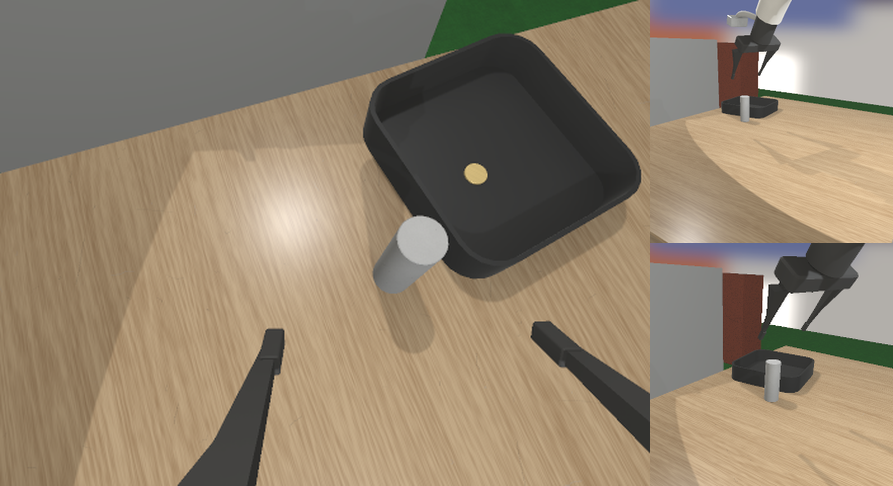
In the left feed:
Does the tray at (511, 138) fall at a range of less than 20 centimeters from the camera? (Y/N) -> N.
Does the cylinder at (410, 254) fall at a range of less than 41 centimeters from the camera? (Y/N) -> Y.
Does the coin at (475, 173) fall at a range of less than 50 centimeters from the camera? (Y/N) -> Y.
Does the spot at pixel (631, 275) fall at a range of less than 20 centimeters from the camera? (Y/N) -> N.
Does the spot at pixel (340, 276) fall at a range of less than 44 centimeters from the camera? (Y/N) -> Y.
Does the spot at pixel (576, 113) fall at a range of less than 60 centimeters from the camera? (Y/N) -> Y.
